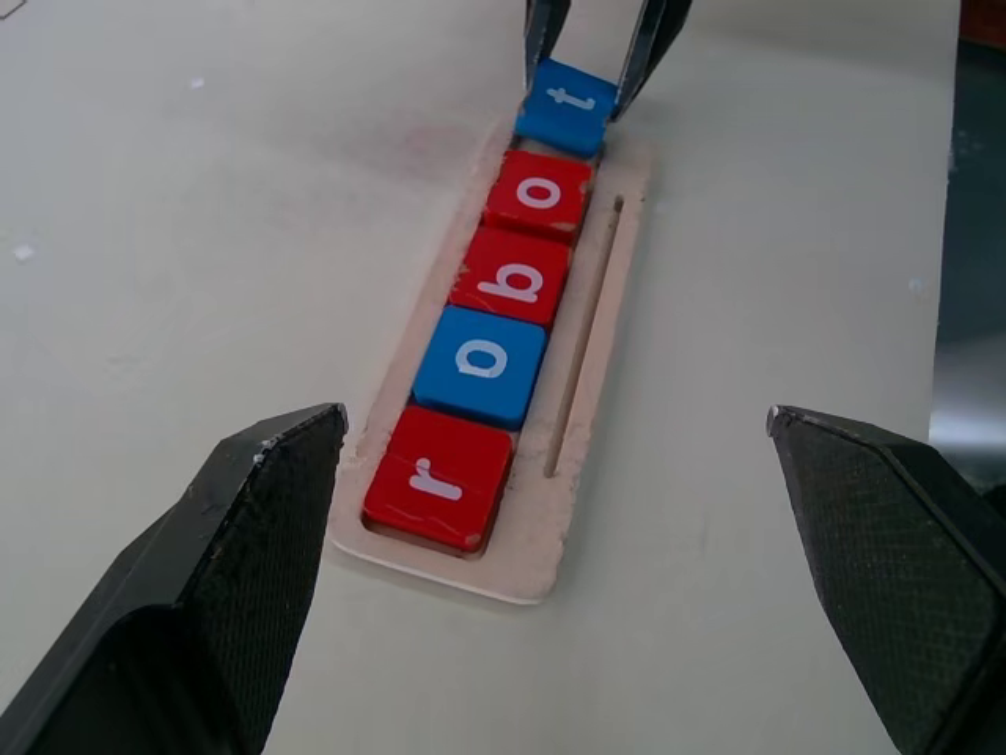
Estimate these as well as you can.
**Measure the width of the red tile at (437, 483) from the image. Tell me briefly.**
Somewhere near 3.1cm.

